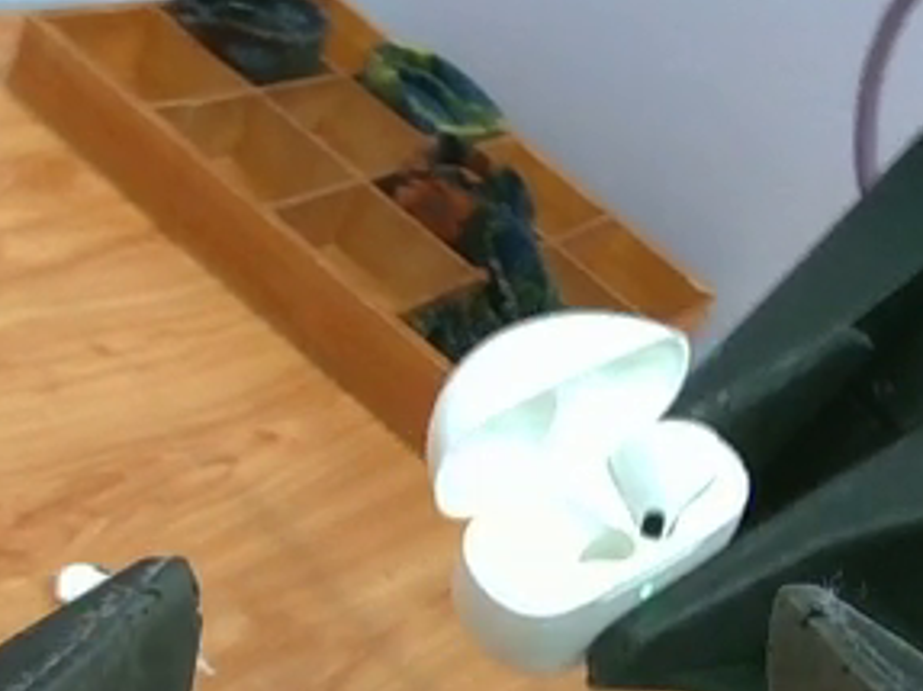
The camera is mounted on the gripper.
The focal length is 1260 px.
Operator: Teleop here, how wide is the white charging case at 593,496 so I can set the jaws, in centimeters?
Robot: roughly 4.0 cm
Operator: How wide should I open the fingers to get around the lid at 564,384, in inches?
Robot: roughly 0.8 in
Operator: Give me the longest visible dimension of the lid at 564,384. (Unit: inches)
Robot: roughly 1.6 in
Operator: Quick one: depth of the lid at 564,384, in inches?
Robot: roughly 7.1 in
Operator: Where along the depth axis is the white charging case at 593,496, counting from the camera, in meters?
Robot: roughly 0.184 m
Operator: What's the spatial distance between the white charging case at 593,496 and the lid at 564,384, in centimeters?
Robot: roughly 1.7 cm
